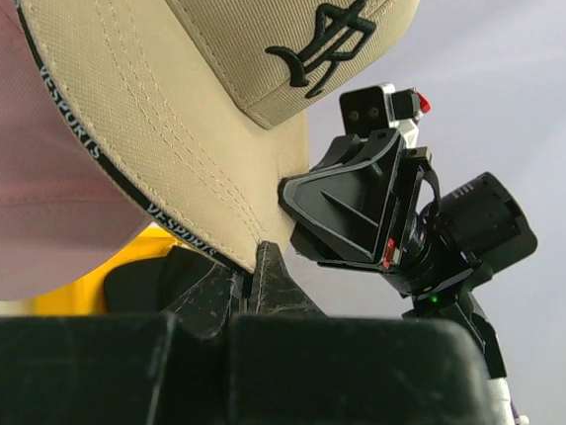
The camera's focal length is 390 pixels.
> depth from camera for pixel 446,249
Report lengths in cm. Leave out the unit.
33.0
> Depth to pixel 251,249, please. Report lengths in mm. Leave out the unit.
133
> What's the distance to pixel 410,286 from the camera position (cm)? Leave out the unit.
32.8
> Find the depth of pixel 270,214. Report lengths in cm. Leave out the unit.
18.4
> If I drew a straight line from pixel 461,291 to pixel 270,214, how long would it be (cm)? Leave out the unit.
20.9
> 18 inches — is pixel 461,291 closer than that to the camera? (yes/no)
Yes.
